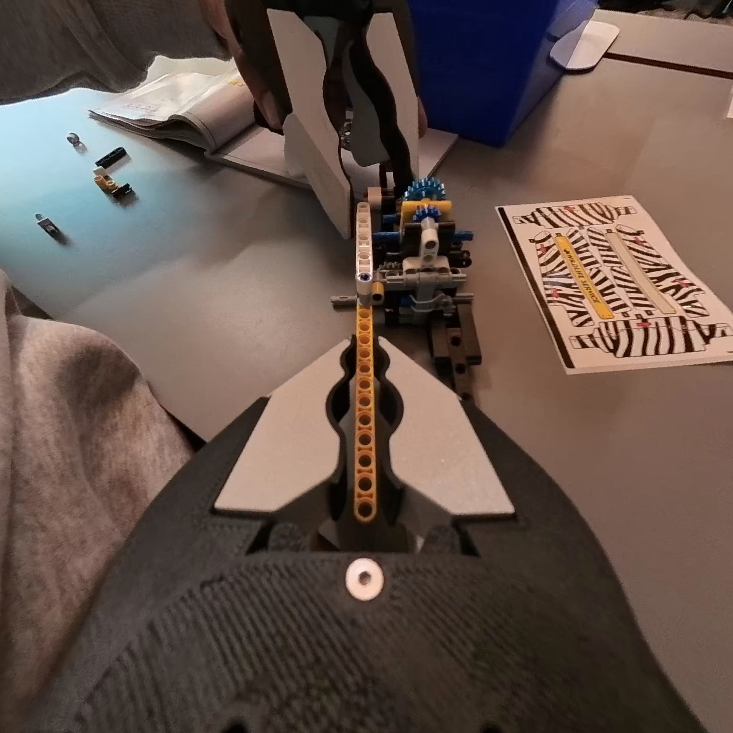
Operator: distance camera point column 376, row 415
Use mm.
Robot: 157 millimeters
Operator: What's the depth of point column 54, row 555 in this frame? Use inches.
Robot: 3.5 inches
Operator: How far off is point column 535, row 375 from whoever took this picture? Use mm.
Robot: 166 millimeters
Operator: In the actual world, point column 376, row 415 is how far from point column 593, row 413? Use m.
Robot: 0.109 meters
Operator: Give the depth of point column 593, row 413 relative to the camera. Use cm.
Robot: 15.5 centimeters
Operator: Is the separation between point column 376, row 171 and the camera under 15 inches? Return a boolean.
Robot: true
